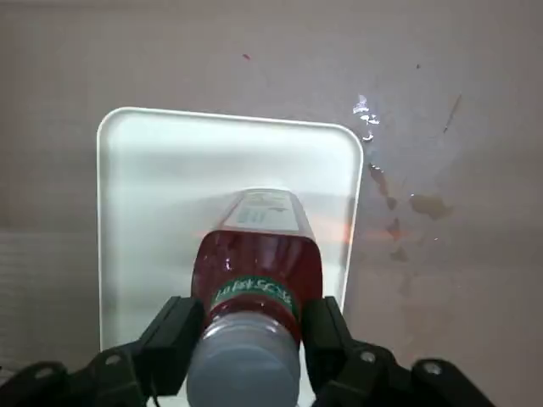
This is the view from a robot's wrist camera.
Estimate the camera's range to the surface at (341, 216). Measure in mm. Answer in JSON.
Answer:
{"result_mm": 347}
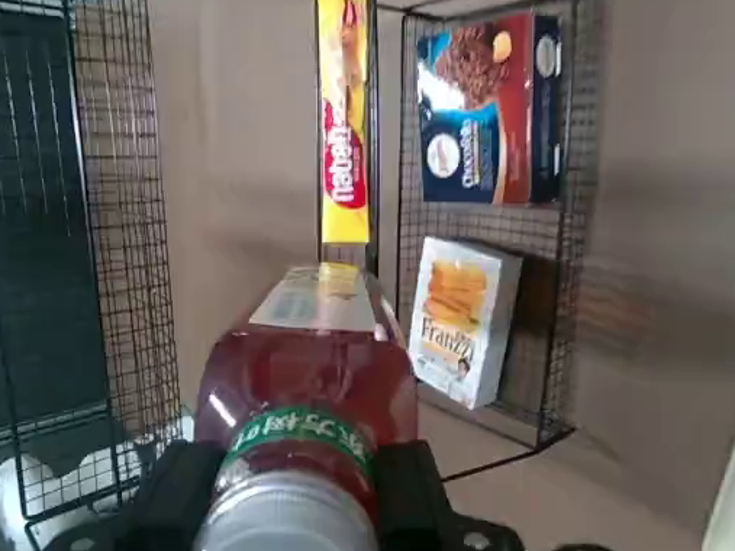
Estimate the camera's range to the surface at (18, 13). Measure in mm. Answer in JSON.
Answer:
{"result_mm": 1343}
